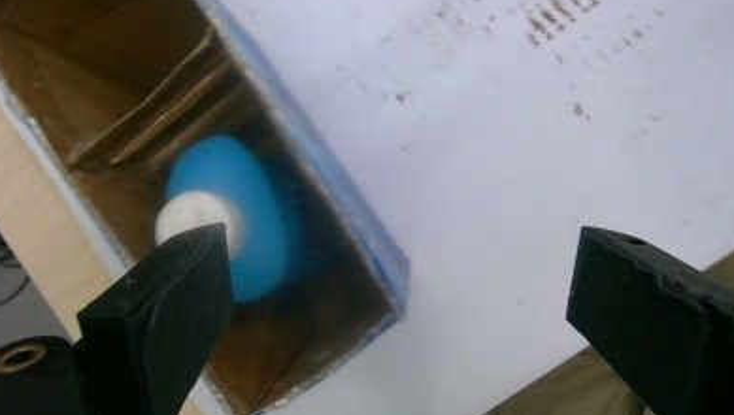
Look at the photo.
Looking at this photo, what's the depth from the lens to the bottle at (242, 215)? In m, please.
0.18 m.
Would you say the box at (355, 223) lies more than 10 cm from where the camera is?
yes
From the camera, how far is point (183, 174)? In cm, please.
Depth: 20 cm.
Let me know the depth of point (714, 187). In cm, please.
That's 33 cm.
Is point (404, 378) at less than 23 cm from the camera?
no
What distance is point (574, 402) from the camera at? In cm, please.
45 cm from the camera.
